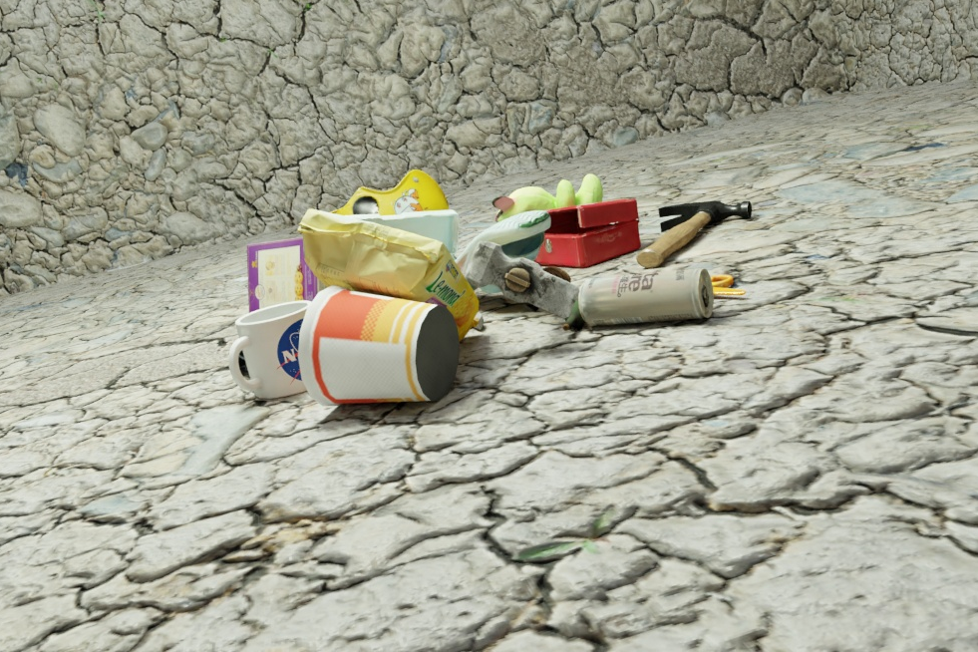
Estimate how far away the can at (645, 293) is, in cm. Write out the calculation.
Edges: (577, 301), (713, 292)
Physical size parallel to the image plane: about 14.8 cm
Apparent size = sqrt((713 - 577)^2 + (301 - 292)^2) = 136 px
Focal length: about 910 px
Depth = focal length * physical size / apparent size = 910 * 14.8 / 136 = 99.0 cm
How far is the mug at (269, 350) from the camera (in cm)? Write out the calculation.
Edges: (269, 306), (269, 400)
Physical size parallel to the image plane: about 10.8 cm
Apparent size = 400 - 306 = 94 px
Depth = focal length * physical size / apparent size = 910 * 10.8 / 94 = 104.6 cm
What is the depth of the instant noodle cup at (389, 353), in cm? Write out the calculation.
Edges: (298, 346), (459, 346)
Physical size parallel to the image plane: about 16.0 cm
Apparent size = 459 - 298 = 161 px
Depth = focal length * physical size / apparent size = 910 * 16.0 / 161 = 90.4 cm
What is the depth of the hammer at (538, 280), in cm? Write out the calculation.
Edges: (458, 261), (579, 310)
Physical size parallel to the image plane: about 15.7 cm
Apparent size = sqrt((579 - 458)^2 + (310 - 261)^2) = 131 px
Depth = focal length * physical size / apparent size = 910 * 15.7 / 131 = 109.1 cm
